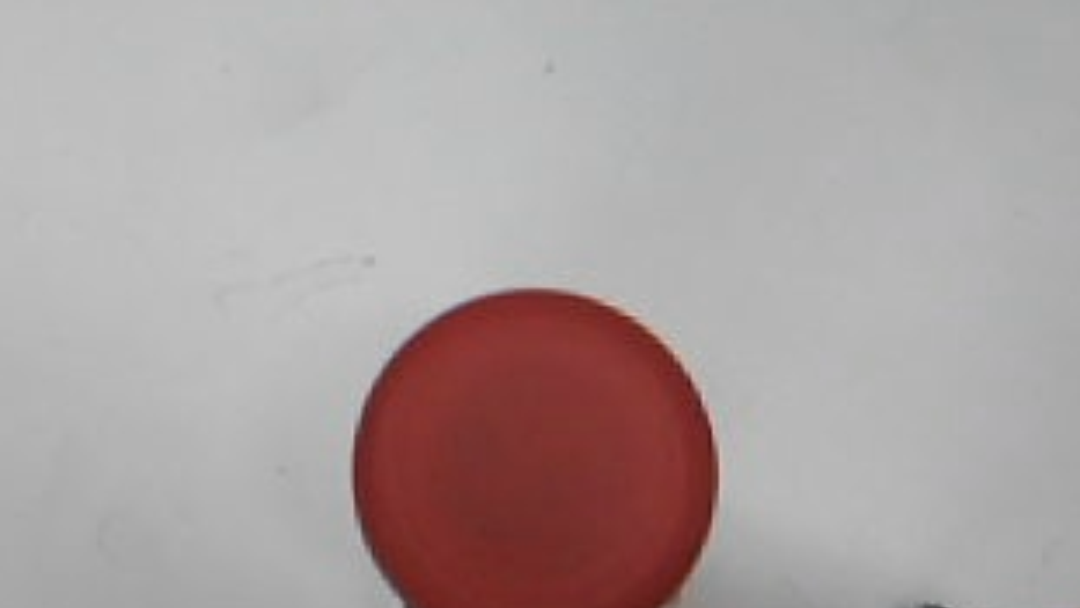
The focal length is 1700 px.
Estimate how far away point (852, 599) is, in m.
0.248
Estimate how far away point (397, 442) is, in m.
0.177
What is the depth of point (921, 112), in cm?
26.5
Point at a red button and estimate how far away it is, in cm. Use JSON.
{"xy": [536, 456], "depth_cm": 17.7}
